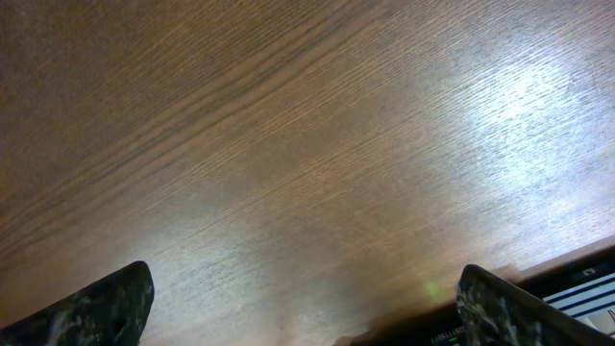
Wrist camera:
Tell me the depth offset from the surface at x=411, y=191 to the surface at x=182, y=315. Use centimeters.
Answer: 7.9
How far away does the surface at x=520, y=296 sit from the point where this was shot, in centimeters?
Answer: 7.1
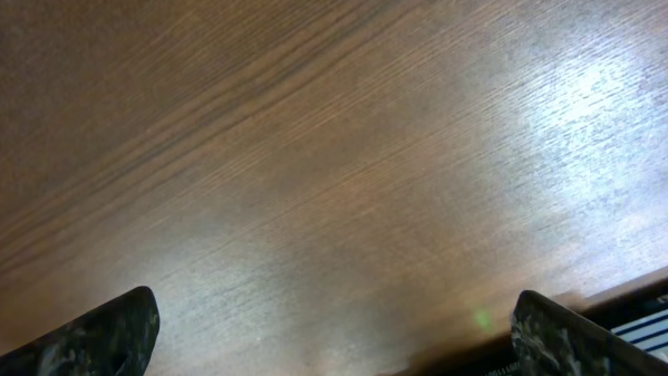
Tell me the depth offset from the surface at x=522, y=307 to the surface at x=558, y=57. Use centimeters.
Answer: 12.6
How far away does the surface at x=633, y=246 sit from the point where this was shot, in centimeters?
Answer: 29.5
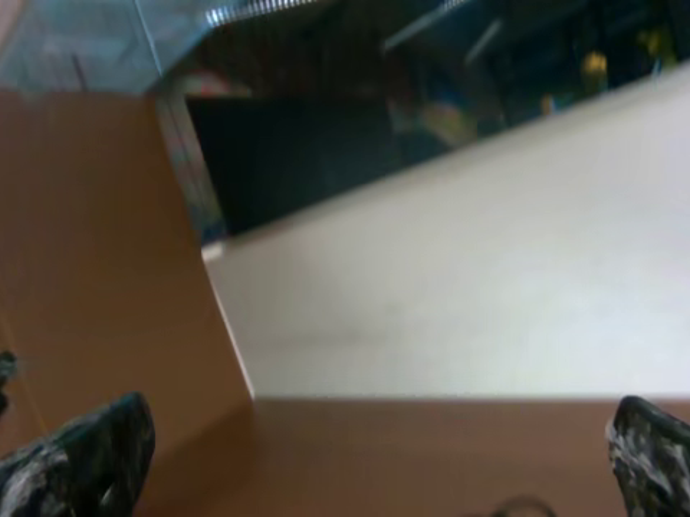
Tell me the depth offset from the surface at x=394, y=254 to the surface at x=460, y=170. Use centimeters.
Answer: -11.7
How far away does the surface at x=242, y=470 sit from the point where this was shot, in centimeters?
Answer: 76.4
